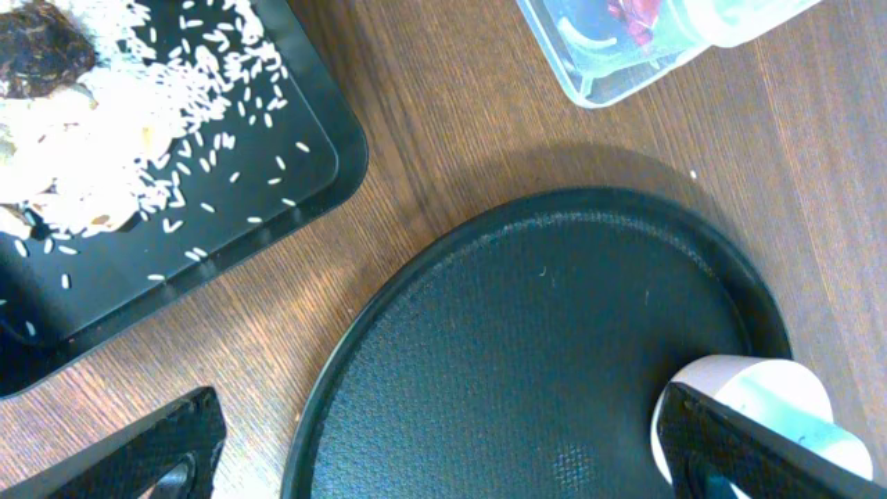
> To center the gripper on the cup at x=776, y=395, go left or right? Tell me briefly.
Right!
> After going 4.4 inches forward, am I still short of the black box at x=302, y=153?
Yep.
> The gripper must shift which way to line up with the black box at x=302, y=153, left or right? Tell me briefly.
The black box at x=302, y=153? left.
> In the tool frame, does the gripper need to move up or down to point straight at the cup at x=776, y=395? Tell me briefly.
You'd move down.
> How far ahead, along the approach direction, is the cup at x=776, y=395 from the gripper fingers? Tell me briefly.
5.5 inches along the approach axis.
